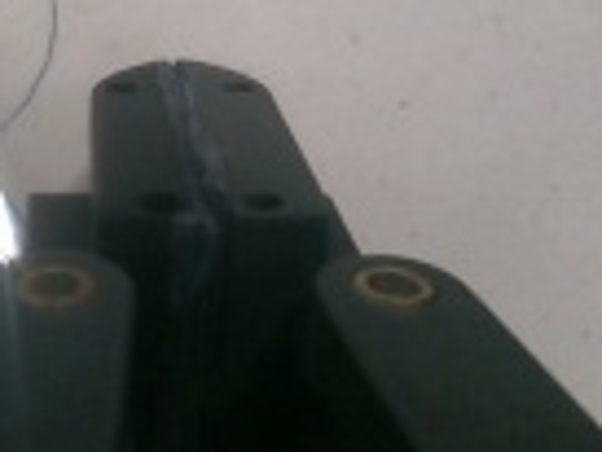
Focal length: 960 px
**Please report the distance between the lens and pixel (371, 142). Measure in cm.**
11.9

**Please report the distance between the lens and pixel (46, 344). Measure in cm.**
6.8

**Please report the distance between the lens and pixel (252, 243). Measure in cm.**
8.0

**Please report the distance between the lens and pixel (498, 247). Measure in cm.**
12.3

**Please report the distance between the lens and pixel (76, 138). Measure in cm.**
10.8

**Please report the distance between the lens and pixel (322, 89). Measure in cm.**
11.8

